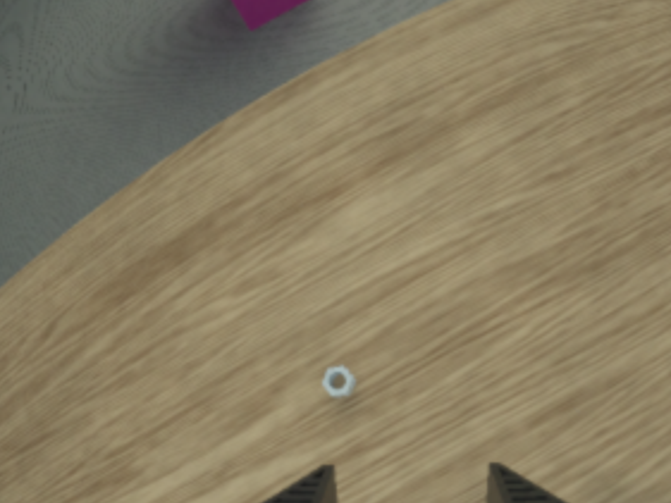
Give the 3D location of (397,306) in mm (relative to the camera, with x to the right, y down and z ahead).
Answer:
(37, 33, 328)

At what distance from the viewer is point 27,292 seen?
1.420 ft

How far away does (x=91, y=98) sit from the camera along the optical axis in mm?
1966

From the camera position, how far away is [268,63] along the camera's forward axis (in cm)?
172.7

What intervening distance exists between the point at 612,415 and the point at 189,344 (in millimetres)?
269

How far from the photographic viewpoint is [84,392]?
37.6 cm

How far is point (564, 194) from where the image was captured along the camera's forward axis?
1.060 ft

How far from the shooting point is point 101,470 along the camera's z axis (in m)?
0.348

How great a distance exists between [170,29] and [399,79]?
1873 mm

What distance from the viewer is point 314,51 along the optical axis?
1689mm

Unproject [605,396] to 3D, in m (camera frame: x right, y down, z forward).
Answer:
(0.148, 0.078, 0.271)

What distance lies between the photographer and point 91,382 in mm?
377
